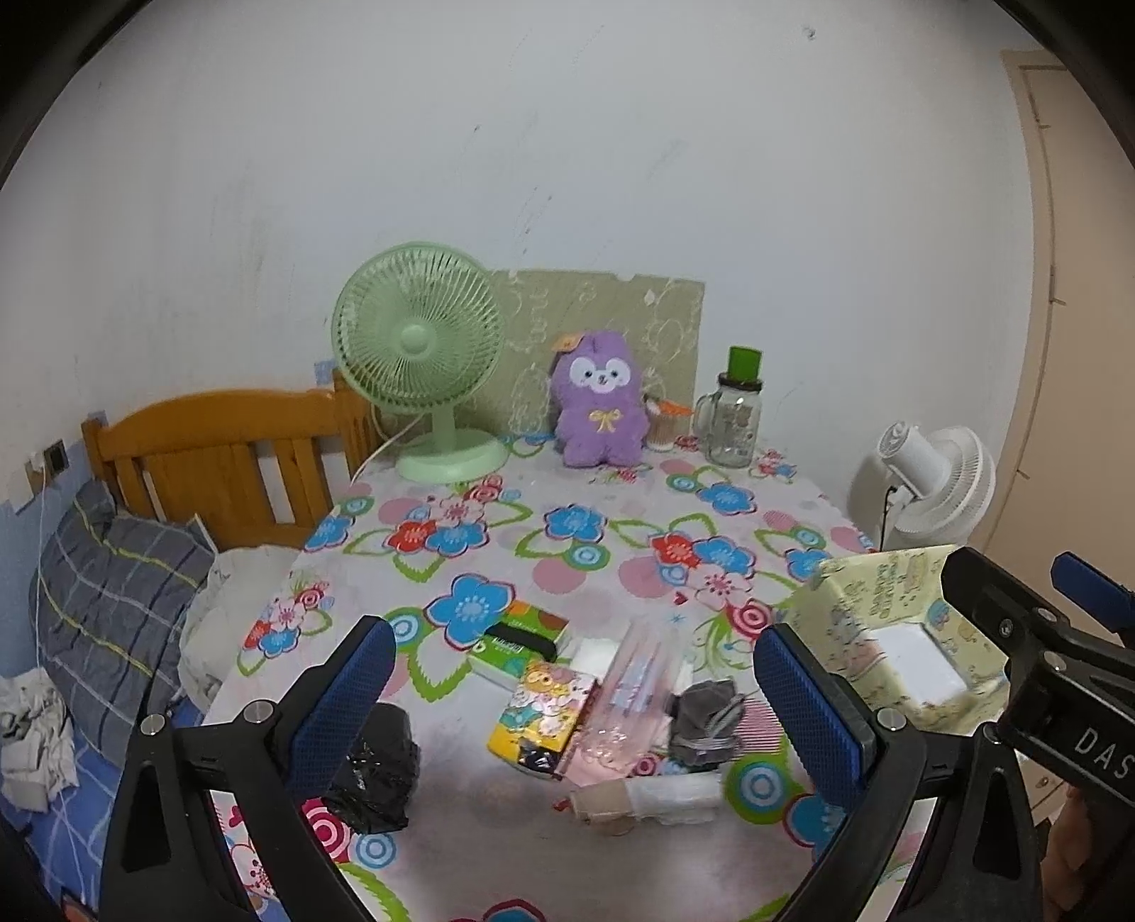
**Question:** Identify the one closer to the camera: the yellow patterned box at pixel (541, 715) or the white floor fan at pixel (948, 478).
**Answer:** The yellow patterned box.

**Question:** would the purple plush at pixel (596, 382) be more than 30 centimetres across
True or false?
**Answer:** False.

